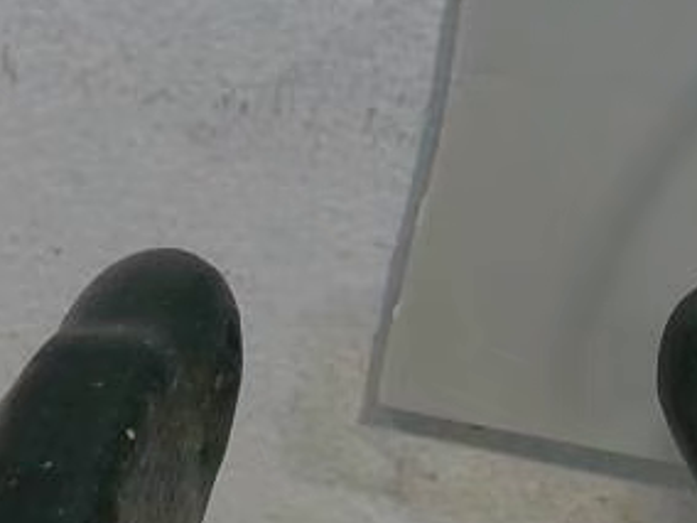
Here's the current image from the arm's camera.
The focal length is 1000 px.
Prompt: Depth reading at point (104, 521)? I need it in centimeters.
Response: 6.4 centimeters.

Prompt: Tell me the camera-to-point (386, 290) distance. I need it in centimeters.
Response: 23.8 centimeters.

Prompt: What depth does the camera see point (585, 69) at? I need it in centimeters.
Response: 21.1 centimeters.

